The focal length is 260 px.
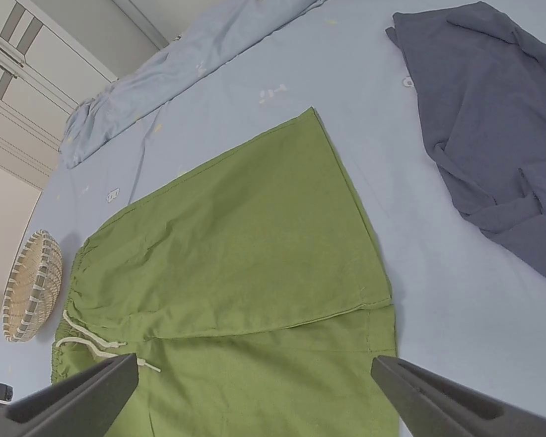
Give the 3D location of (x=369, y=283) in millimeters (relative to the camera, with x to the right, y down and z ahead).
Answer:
(77, 51, 196)

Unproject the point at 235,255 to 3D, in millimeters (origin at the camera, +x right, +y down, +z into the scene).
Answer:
(-40, 39, 271)

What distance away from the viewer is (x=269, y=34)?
1.736ft

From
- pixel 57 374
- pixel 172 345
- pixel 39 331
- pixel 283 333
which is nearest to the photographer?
pixel 283 333

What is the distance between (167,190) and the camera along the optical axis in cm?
39.7

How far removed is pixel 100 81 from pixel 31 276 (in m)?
1.041

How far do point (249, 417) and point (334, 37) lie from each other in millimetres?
556

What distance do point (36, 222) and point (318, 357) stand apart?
118.0cm

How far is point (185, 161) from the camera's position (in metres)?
0.419

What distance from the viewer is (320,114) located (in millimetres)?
326

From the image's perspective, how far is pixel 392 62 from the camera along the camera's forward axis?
314 millimetres

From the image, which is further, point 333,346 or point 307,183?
point 307,183

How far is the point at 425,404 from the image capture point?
0.057m

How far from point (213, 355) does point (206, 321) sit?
3.6cm

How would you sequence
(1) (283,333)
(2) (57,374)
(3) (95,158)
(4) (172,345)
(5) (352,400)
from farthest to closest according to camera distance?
(3) (95,158)
(2) (57,374)
(4) (172,345)
(1) (283,333)
(5) (352,400)

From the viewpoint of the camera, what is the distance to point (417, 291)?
0.187 m

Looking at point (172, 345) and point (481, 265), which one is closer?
point (481, 265)

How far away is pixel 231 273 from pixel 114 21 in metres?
1.638

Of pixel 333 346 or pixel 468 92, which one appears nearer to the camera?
pixel 333 346

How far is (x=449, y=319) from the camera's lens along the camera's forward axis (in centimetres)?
16.6

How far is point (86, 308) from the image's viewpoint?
325 millimetres

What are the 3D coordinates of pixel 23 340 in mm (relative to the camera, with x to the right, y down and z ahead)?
(-534, 258, 364)

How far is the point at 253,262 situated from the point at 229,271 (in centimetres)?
2.9
